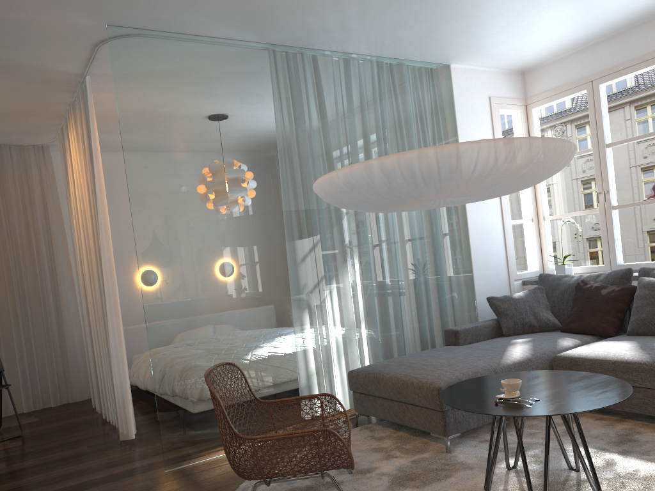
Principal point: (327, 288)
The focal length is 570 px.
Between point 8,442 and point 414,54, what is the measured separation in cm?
470

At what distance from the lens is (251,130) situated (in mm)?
3936

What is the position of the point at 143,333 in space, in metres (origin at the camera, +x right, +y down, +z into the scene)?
(-2.05, 0.51, 6.32)

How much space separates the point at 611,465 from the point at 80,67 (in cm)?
421

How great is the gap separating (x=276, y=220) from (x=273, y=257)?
27cm

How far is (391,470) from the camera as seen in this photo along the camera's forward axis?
309cm

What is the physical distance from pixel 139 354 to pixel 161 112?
10.8 ft

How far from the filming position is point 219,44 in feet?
12.6

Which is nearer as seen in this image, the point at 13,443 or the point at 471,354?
the point at 471,354

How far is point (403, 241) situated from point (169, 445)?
2363 mm

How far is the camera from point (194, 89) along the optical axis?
3.73 metres

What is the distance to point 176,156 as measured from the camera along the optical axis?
144 inches

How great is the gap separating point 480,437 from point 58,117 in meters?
4.49

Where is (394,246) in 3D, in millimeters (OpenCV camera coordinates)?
(545, -336, 4564)

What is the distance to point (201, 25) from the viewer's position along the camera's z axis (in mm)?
3623

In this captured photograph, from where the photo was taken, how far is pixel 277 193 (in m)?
4.03

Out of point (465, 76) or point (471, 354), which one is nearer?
point (471, 354)

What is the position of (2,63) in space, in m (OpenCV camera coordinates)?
(-2.20, -1.52, 3.83)

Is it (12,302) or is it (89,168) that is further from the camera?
(12,302)

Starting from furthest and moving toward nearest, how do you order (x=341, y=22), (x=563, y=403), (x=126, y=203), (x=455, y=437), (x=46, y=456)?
(x=126, y=203) > (x=46, y=456) > (x=341, y=22) > (x=455, y=437) > (x=563, y=403)

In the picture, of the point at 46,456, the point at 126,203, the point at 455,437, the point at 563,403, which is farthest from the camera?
the point at 126,203

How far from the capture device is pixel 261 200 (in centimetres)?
396

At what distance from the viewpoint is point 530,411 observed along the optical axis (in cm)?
232
